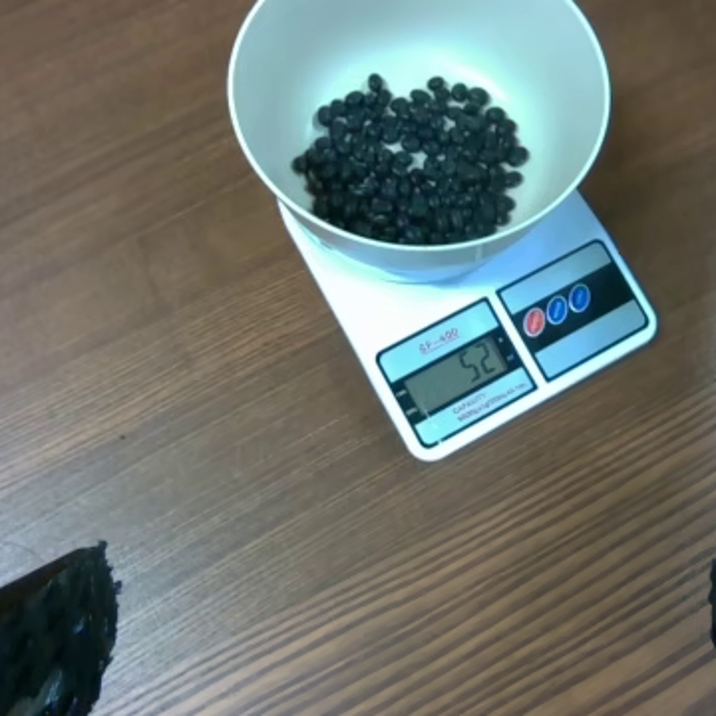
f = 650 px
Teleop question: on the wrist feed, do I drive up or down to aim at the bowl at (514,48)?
up
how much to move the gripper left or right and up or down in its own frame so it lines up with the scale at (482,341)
right 0.027 m; down 0.067 m
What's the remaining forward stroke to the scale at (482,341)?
around 0.235 m
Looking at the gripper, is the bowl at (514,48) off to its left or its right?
right
